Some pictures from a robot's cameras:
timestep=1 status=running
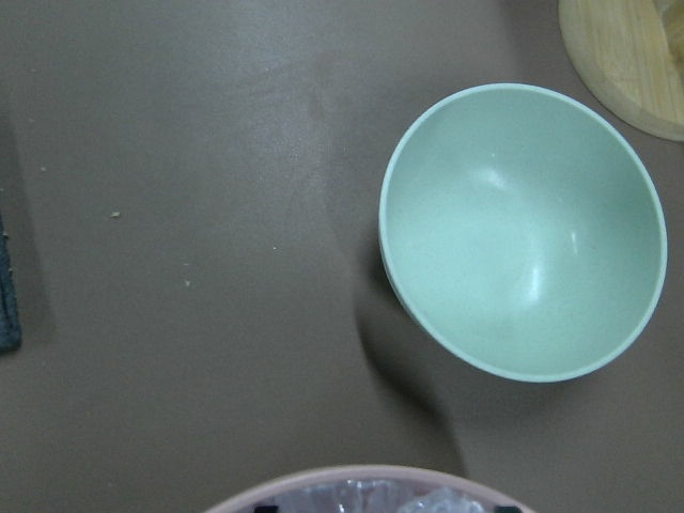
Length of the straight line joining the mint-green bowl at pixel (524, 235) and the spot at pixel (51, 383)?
Estimated: 0.250 m.
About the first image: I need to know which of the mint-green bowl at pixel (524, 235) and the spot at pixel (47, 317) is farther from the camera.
The mint-green bowl at pixel (524, 235) is further.
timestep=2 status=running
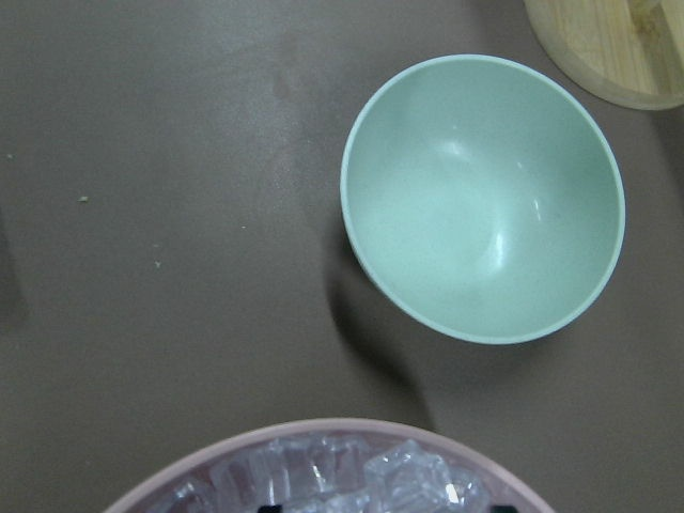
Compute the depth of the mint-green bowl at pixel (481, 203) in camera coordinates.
Looks like 0.278 m.
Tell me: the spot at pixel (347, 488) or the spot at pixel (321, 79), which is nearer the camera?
The spot at pixel (347, 488) is closer to the camera.
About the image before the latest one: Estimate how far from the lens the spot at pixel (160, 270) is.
The spot at pixel (160, 270) sits about 0.247 m away.
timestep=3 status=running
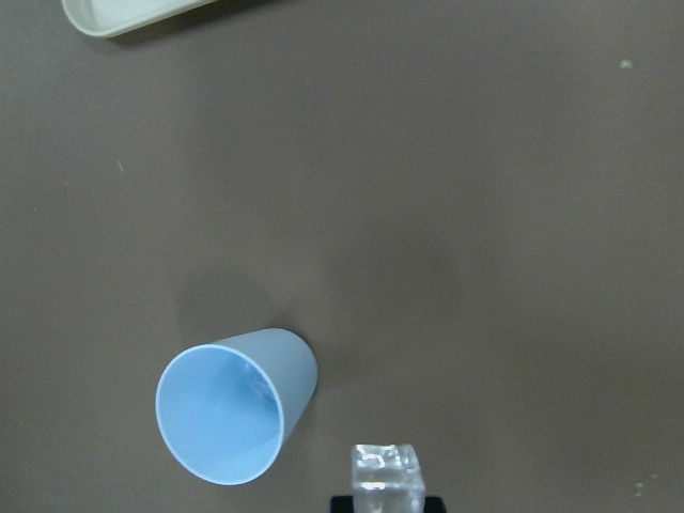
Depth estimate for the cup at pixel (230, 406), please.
I'd estimate 0.320 m.
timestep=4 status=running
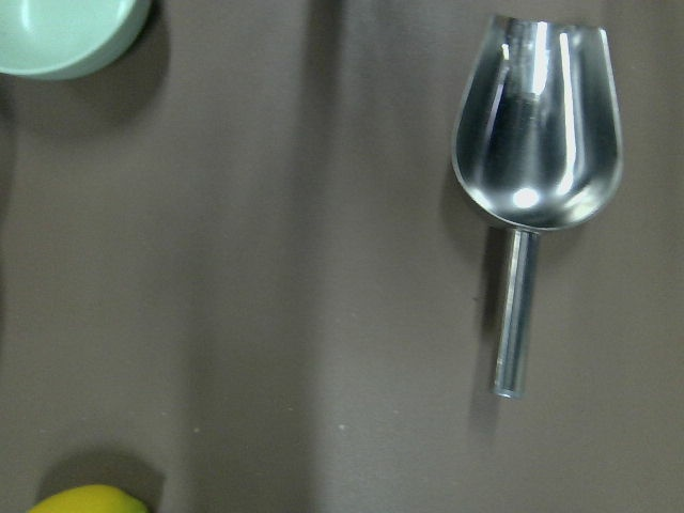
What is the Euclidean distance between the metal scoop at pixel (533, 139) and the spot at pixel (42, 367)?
~0.353 m
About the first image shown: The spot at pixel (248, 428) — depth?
Somewhere near 0.238 m.
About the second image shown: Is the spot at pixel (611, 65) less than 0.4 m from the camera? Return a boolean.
True
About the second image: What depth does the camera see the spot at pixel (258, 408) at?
About 0.244 m from the camera.
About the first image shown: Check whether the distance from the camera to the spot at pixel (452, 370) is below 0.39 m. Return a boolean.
True
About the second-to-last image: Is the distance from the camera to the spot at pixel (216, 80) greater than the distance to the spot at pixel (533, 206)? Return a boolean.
True
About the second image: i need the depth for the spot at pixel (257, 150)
It's roughly 0.270 m from the lens.
